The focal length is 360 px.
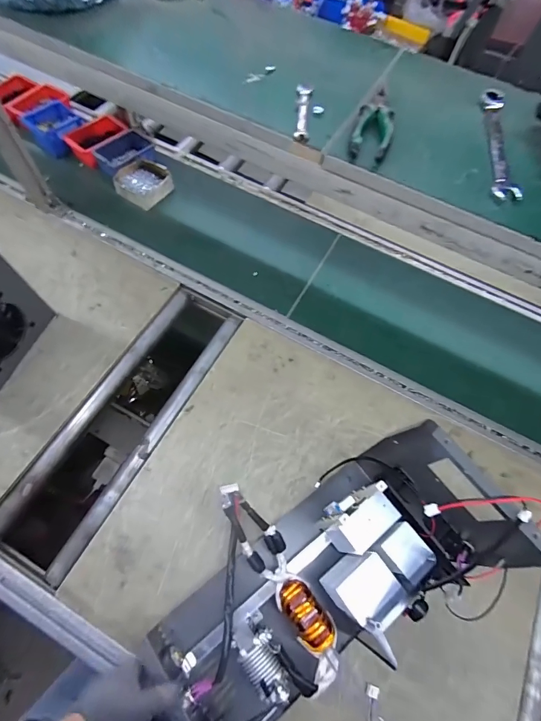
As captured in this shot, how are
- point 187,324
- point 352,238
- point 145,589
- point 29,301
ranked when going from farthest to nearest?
1. point 187,324
2. point 352,238
3. point 29,301
4. point 145,589

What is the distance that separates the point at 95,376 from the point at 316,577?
55.2cm

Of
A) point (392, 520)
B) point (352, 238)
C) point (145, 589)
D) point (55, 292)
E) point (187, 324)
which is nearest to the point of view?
point (392, 520)

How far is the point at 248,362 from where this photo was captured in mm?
763

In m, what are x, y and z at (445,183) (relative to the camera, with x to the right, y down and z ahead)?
(0.218, -0.221, 0.447)

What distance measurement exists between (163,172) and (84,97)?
46.4 centimetres

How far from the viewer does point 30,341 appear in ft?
2.371

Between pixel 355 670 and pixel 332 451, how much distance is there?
1.092 feet

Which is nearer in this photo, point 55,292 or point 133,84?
point 133,84

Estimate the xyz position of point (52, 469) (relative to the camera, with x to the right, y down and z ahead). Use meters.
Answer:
(-0.408, 0.204, 0.672)

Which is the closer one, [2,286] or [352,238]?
[2,286]

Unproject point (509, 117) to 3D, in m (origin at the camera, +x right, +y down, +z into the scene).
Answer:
(0.327, -0.333, 0.491)

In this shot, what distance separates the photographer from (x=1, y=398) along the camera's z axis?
0.694 metres

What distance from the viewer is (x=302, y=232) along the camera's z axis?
0.916 metres

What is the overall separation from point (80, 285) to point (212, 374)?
37.2 centimetres

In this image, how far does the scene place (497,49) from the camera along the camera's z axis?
31.68 inches

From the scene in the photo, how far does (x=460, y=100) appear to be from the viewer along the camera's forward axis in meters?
0.511

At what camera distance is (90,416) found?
2.374 feet

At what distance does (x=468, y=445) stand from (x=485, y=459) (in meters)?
0.037

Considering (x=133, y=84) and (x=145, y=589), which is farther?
(x=145, y=589)

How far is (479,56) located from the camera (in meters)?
0.826

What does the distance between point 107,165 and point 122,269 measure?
30.9 centimetres

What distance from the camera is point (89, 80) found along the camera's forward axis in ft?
1.738
